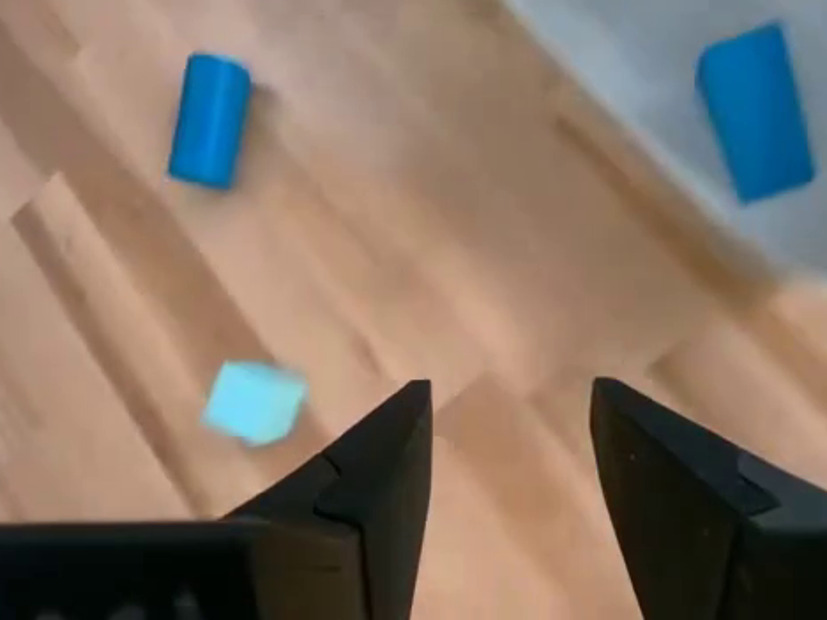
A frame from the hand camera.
[request] If something struck the blue block near column 746, row 80 on its right as seen in the photo, would the blue block near column 746, row 80 move toward the middle or the edge of the frame?
[reply] the middle
[request] A person stands in front of the camera, facing it. Which of their hands, left or right, is nearer to the teal block near column 260, row 393?
[reply] right
[request] Which horizontal direction in the camera image points from the teal block near column 260, row 393 toward the blue block near column 746, row 80: right or left?
[reply] right
